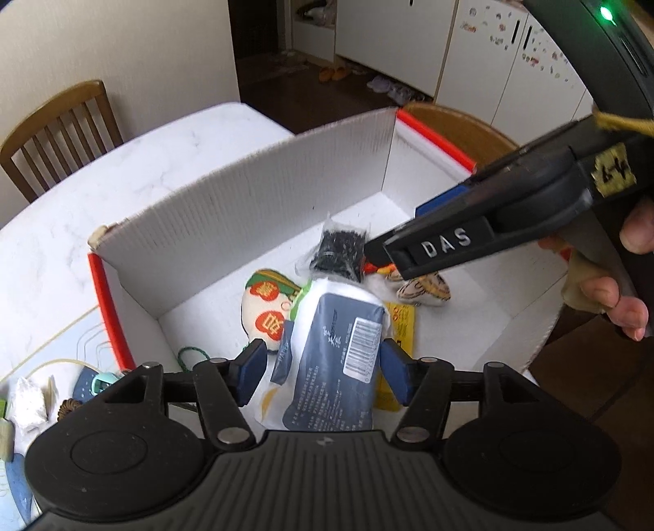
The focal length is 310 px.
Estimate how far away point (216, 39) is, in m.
0.865
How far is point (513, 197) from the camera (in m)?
0.077
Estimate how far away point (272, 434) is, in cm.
6.0
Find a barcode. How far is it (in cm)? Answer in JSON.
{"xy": [366, 332], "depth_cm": 16.2}
